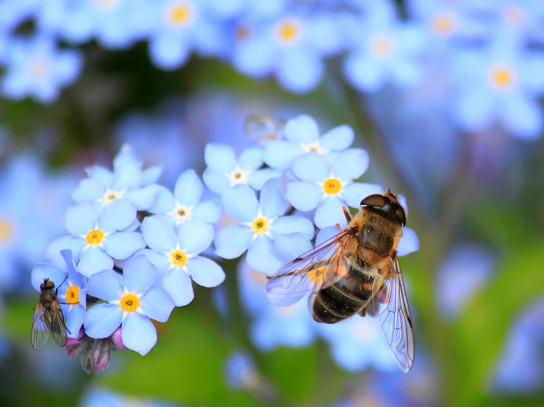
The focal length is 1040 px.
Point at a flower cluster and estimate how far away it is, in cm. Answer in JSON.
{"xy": [179, 235], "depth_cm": 8.6}
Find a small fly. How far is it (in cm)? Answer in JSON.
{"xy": [48, 317], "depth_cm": 8.4}
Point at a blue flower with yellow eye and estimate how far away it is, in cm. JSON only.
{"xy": [257, 226], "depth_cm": 8.8}
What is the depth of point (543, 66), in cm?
12.3
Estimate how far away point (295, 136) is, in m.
0.093
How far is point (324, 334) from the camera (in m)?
0.114
